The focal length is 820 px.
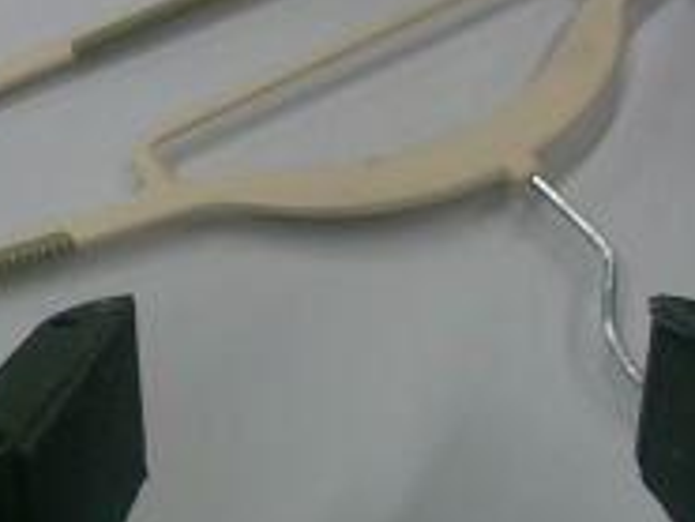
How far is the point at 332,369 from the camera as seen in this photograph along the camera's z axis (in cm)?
18.2

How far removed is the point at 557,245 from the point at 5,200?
14.6cm

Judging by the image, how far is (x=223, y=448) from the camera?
0.171 metres

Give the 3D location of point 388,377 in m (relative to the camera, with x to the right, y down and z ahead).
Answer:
(0.009, 0.026, 0.180)

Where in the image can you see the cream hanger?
(358, 189)

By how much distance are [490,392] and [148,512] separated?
76mm

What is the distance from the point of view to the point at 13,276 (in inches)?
7.98

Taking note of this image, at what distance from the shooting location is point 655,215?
205 millimetres

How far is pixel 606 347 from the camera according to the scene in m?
0.183

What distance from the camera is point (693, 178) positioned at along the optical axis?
0.212 m

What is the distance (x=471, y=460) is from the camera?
167mm

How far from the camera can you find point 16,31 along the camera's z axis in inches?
10.46

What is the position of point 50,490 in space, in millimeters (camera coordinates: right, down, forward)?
(-27, 21, 72)

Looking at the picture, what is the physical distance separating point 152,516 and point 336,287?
68mm

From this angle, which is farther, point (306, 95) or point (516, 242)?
point (306, 95)

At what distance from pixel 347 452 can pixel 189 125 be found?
0.111m

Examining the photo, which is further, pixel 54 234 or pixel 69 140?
pixel 69 140

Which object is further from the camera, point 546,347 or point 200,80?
point 200,80
